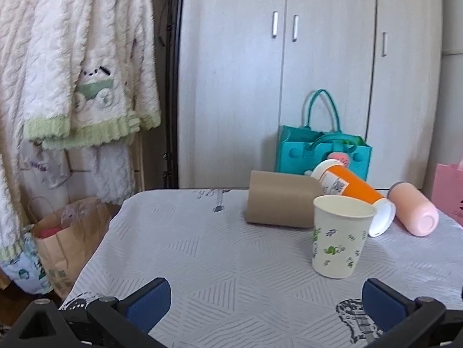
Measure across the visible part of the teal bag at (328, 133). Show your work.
True span ~ 26.4 cm
Edges: (280, 129), (357, 136)
Apparent span = sqrt((357 - 280)**2 + (136 - 129)**2) = 77 px
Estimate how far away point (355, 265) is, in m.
0.331
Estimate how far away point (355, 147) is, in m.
0.850
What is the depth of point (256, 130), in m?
1.020
